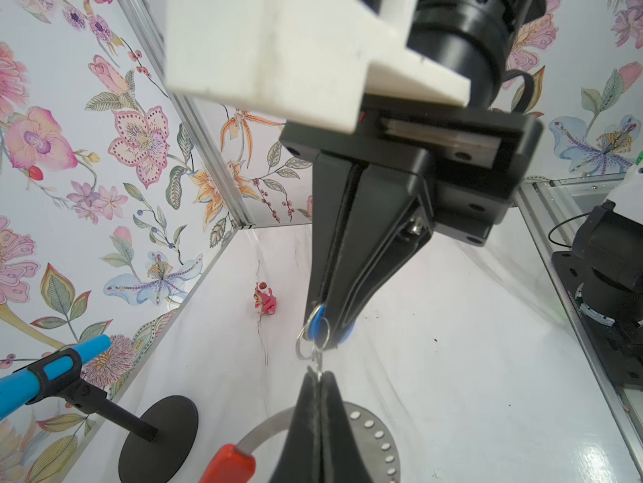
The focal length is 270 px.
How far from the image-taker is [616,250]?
292mm

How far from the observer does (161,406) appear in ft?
1.437

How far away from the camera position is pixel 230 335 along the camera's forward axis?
524mm

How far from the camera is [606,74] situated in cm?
45.5

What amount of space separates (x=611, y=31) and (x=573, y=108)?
10.7 cm

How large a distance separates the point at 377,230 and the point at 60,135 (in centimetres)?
62.7

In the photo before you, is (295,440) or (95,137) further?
(95,137)

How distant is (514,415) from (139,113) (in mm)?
822

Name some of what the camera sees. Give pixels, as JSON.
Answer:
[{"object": "keyring", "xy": [326, 333]}]

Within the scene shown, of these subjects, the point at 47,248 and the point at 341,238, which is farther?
the point at 47,248

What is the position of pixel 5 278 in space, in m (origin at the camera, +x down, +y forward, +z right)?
(0.053, 0.405, -0.478)

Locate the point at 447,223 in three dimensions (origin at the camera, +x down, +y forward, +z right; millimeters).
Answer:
(-8, 131, 61)

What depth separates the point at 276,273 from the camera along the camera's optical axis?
0.617m

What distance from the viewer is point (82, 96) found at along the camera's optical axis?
1.630 ft

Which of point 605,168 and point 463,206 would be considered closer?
point 463,206

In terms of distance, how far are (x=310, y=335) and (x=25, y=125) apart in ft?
1.966

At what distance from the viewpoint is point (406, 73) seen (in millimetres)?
63

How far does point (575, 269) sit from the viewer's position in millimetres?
416
